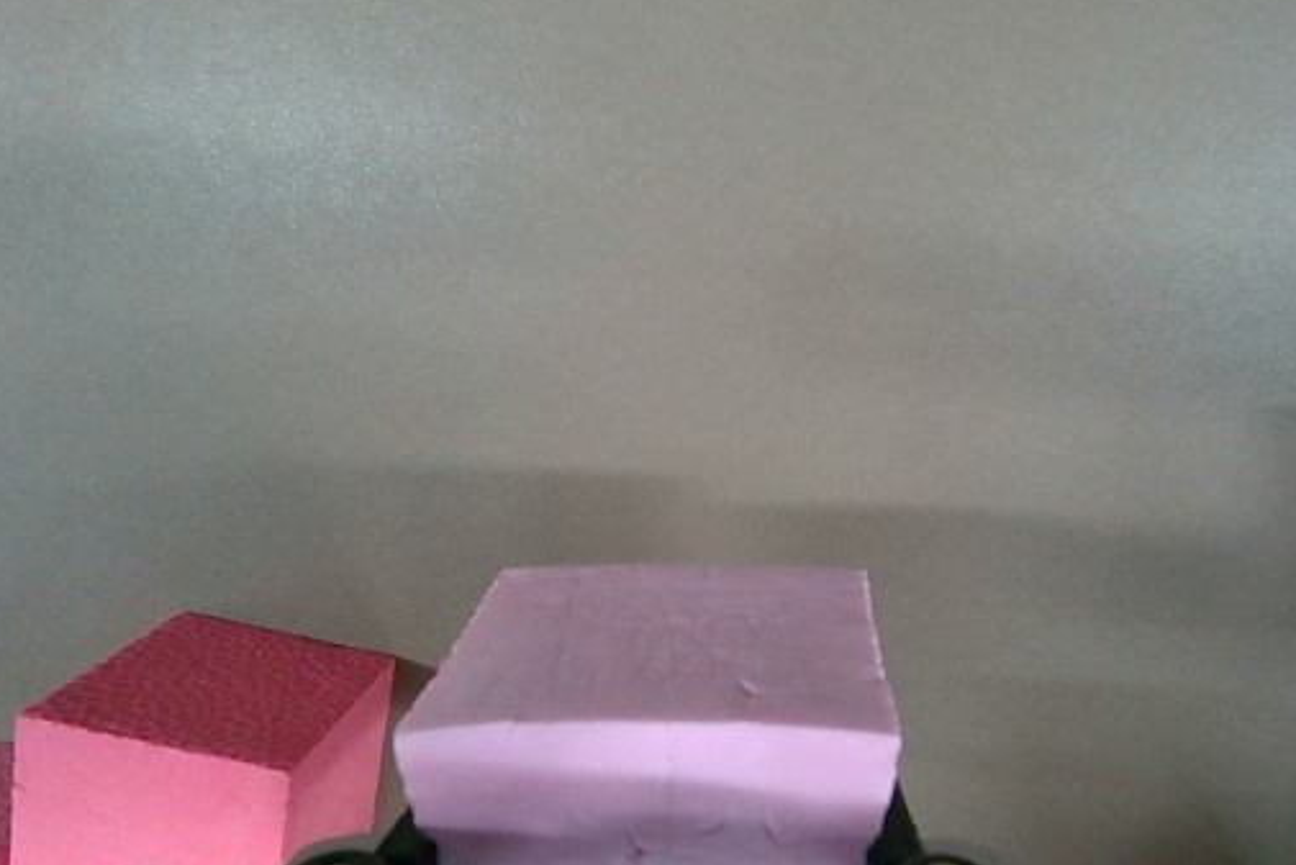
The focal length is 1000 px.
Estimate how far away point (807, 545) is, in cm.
25.2
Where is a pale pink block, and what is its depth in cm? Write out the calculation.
Position in the image: (606, 696)
Endpoints: (417, 703), (891, 703)
Span in pixels = 891 - 417 = 474 px
Real span ≈ 6.1 cm
Depth = focal length * real span / span in pixels = 1000 * 6.1 / 474 = 12.9 cm
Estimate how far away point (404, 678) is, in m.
0.265
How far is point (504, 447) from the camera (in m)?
0.250
